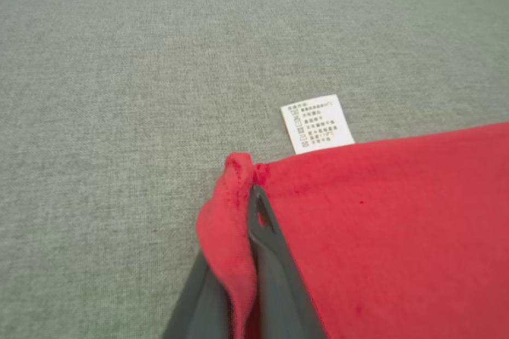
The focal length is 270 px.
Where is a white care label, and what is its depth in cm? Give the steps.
Location: (317, 124)
Edge pixels: (287, 132), (345, 117)
Apparent span = sqrt((345 - 287)^2 + (132 - 117)^2) = 60 px
True span: about 2.7 cm
Depth = focal length * true span / apparent span = 270 * 2.7 / 60 = 12.2 cm
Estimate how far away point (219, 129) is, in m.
0.114
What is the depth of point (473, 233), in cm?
9.3
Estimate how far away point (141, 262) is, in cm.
8.8
